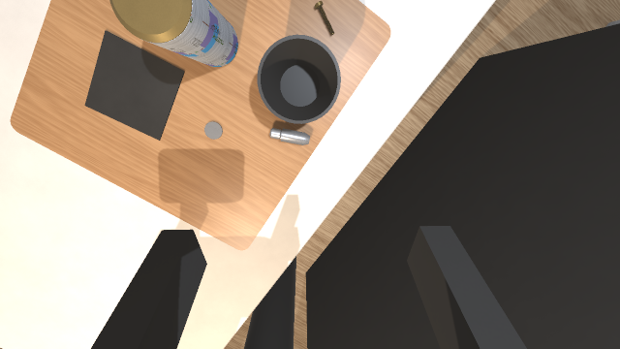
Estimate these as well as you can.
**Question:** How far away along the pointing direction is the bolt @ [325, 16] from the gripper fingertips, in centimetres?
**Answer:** 26.9 centimetres.

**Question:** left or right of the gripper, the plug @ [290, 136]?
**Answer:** Left.

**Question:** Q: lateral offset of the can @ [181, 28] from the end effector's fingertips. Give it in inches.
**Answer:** Left 3.3 inches.

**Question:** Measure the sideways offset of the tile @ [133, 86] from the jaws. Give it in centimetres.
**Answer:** Left 20.5 centimetres.

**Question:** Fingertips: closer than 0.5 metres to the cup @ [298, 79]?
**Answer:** Yes.

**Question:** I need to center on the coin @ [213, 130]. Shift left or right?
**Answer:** Left.

